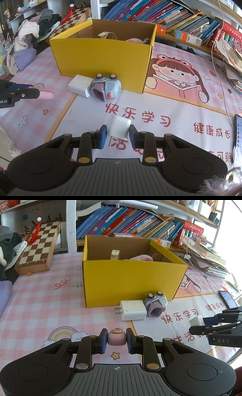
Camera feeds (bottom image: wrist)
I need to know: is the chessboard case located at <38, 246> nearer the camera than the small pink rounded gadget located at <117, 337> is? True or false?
False.
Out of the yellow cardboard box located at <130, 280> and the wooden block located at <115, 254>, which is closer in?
The yellow cardboard box.
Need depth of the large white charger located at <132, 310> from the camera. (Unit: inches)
9.8 inches.
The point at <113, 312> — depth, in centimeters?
27.3 centimeters.
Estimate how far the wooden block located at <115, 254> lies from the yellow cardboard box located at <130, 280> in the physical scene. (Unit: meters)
0.122 meters.
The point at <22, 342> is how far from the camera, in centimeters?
17.5 centimeters.
